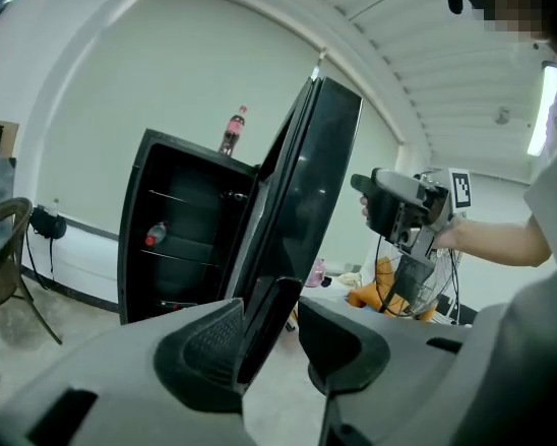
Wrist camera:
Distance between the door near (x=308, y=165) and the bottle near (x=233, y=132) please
541 mm
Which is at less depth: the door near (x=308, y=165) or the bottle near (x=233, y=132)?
That's the door.
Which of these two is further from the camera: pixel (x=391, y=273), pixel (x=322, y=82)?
Pixel (x=391, y=273) lies farther out.
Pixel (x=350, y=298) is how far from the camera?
Estimated at 1593 mm.
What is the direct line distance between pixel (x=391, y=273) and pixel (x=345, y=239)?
Just about 817 mm.
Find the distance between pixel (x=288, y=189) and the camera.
The depth is 96 mm.
